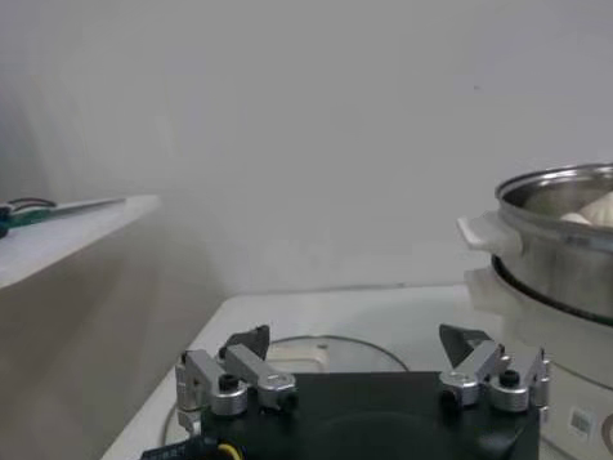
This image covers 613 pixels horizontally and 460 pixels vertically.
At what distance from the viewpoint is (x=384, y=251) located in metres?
0.73

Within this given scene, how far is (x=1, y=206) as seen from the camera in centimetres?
57.9

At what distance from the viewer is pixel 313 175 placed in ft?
2.34

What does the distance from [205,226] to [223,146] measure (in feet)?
0.49

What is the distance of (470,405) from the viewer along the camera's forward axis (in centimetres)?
15.2

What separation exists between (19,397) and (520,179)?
3.553ft

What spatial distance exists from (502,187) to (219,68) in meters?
0.48

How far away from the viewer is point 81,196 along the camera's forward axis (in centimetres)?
79.2

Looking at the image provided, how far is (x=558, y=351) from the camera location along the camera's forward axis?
0.33m

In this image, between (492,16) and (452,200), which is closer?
(492,16)

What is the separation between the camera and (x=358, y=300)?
713mm

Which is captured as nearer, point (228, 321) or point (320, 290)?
point (228, 321)

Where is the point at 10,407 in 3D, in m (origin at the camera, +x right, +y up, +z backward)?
(-0.653, -0.393, -0.968)

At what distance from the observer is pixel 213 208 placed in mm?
759

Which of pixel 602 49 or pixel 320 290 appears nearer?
pixel 602 49

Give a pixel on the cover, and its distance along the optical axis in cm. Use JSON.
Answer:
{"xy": [317, 352], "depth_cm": 46.1}

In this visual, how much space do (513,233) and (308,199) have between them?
1.371ft

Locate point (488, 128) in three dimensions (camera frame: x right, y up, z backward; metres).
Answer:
(0.287, 0.160, -0.647)
